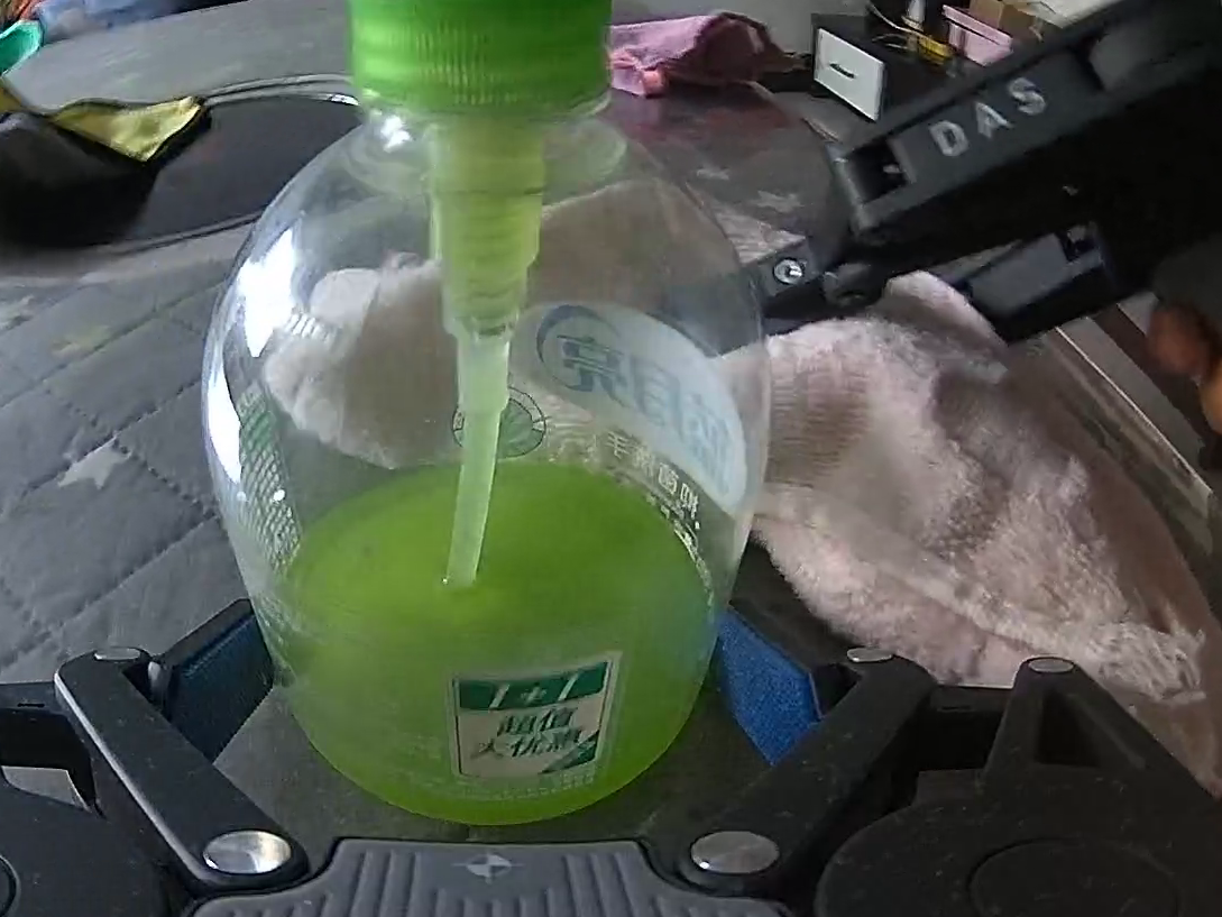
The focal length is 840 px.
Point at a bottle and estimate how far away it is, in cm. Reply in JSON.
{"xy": [485, 383], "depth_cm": 9.3}
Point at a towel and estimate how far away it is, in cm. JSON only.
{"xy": [722, 48], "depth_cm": 46.0}
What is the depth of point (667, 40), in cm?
47.3
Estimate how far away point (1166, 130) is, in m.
0.112
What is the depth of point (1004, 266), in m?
0.194
